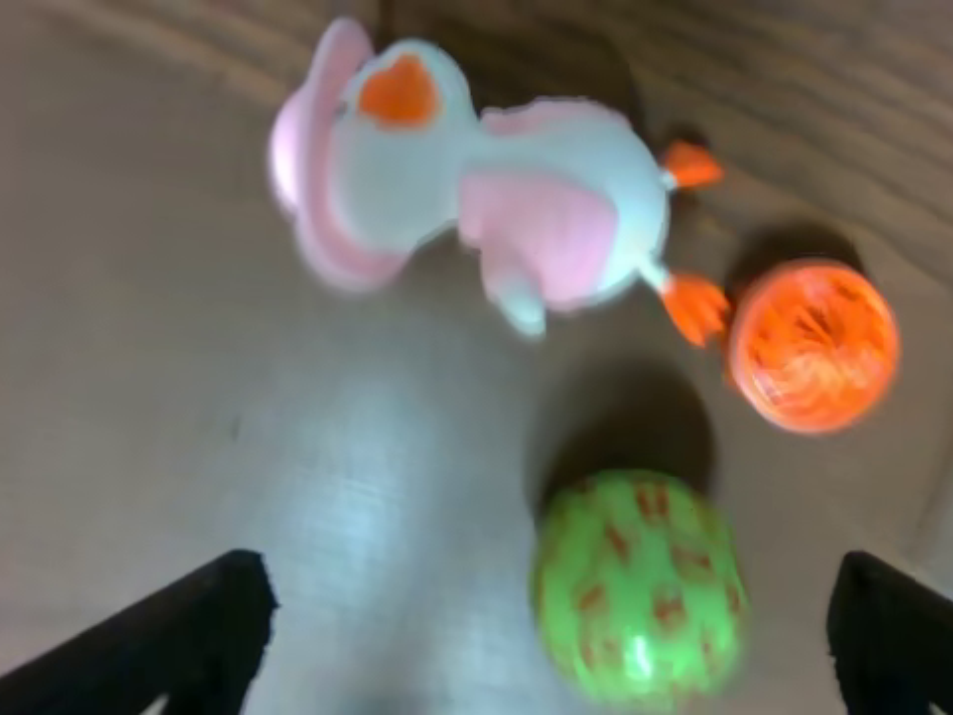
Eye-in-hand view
If the robot picked up the orange disc seen at (815, 338), would it need to carry it left or right to reach the pink-and-white duck toy seen at (537, 177)? Return JSON.
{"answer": "left"}
Is a finger opening of 0.071 metres wide enough for the orange disc seen at (815, 338)? Return JSON.
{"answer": true}
To get to the pink-and-white duck toy seen at (537, 177), does the orange disc seen at (815, 338) need to travel up or down in the frame? Return JSON.
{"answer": "up"}
